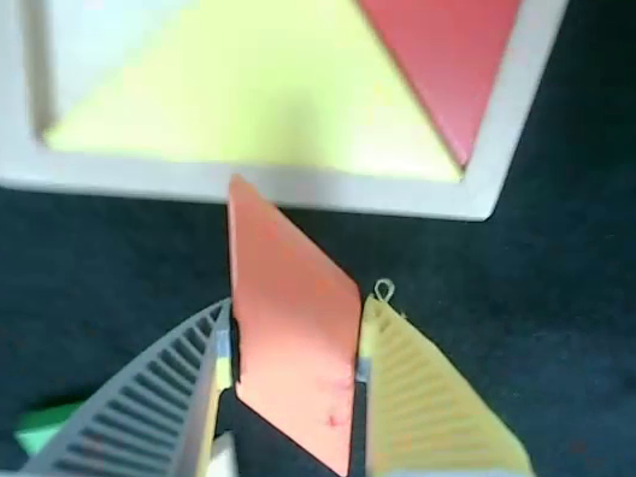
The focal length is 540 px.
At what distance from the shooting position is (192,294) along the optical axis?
14.4 cm

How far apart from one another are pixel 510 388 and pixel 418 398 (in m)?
0.086

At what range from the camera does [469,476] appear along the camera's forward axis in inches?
3.07

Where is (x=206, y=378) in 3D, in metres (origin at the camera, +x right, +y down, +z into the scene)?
(-0.021, 0.027, 0.102)

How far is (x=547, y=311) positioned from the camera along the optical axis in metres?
0.159

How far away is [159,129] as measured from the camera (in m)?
0.127

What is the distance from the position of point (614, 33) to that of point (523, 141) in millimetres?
29

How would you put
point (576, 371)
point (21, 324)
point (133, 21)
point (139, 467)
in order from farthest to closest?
point (576, 371), point (21, 324), point (133, 21), point (139, 467)

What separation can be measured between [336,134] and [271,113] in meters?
0.016

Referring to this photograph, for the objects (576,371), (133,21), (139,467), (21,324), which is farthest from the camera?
(576,371)

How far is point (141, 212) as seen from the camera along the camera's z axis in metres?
0.133

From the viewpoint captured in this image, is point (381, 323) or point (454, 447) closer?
point (454, 447)

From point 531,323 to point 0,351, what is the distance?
14.9 centimetres

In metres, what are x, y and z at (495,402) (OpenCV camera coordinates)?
(0.055, 0.051, 0.173)

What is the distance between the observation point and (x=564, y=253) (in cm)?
15.0

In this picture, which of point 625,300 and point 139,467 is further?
point 625,300

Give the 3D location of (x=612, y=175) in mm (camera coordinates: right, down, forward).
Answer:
(74, -16, 141)

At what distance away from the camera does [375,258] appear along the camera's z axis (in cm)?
14.5

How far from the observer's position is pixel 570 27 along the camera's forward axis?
0.124 m

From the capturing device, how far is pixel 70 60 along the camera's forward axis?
11.8cm

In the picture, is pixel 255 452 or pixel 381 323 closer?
pixel 381 323

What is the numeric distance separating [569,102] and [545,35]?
17 mm

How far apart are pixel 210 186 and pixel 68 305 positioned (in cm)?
5.0
